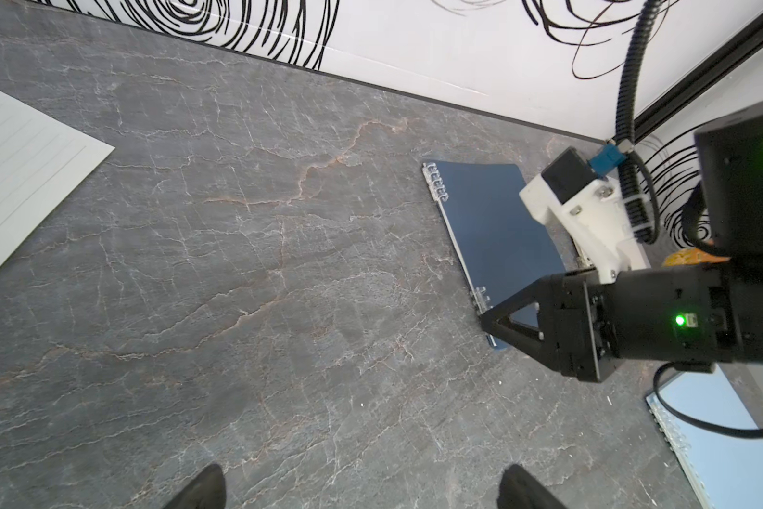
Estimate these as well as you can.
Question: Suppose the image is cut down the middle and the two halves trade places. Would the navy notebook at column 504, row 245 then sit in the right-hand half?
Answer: No.

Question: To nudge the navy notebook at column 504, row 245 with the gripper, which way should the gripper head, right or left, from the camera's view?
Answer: Right.

